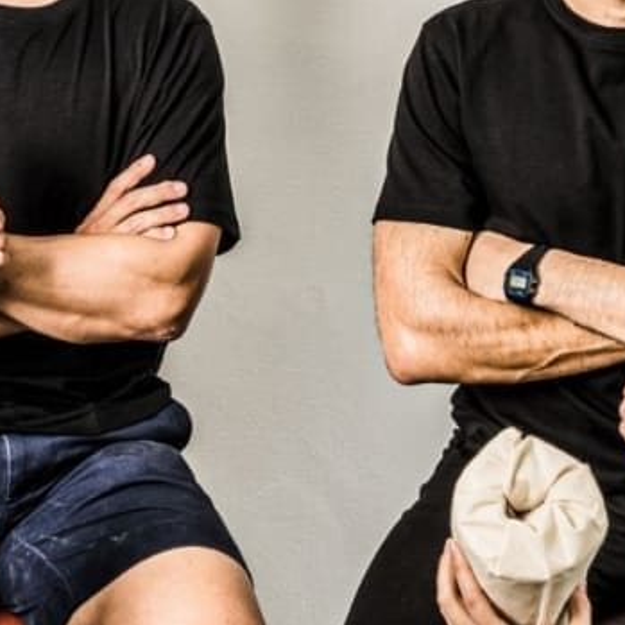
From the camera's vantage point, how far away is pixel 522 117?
2.33 m

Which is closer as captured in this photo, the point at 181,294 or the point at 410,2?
the point at 181,294

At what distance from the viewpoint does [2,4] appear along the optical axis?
2343 mm

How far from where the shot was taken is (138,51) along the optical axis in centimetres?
234

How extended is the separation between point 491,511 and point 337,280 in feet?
4.44

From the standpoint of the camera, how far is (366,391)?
2791 millimetres

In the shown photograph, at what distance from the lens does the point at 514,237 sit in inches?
91.0

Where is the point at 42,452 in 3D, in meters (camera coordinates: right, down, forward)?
(-0.32, 0.17, 2.26)

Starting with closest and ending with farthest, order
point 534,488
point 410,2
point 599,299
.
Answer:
point 534,488, point 599,299, point 410,2

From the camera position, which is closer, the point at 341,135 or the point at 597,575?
the point at 597,575

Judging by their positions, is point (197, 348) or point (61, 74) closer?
point (61, 74)

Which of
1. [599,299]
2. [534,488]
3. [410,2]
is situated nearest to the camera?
[534,488]

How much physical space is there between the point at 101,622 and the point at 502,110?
0.79 m

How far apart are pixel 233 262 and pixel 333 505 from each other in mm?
391

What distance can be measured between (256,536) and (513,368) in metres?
0.75

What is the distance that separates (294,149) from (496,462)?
134 cm

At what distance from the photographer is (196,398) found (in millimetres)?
2800

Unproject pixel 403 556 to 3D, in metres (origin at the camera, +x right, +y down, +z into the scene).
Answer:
(0.11, 0.28, 2.21)

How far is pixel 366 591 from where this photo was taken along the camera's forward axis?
2197 millimetres

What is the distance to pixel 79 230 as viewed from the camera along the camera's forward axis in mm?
2261

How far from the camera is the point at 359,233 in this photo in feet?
9.06

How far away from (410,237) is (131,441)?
42 cm

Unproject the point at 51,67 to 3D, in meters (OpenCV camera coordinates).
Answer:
(-0.32, -0.30, 2.32)
